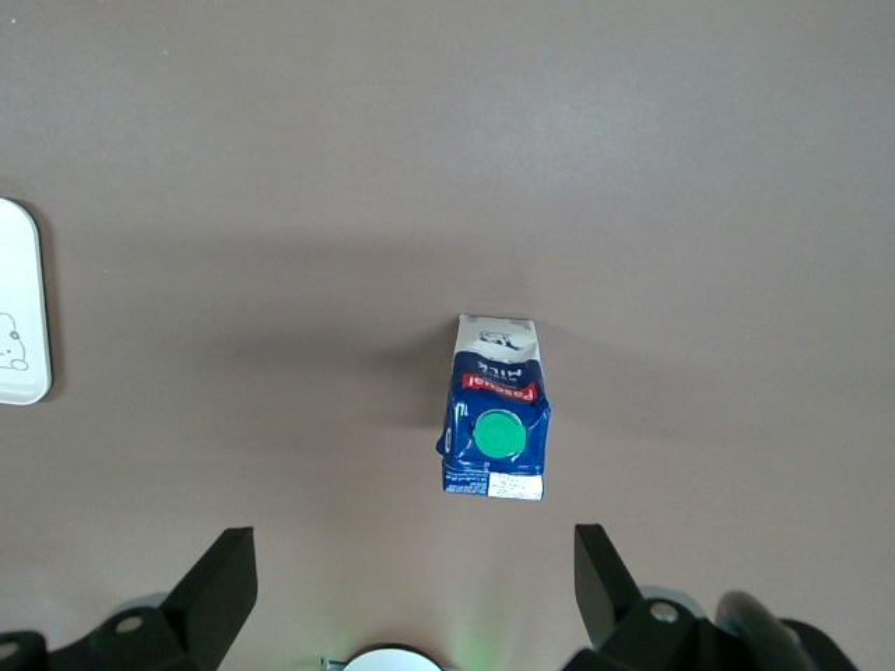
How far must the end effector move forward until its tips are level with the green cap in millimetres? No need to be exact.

about 198 mm

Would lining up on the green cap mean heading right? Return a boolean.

true

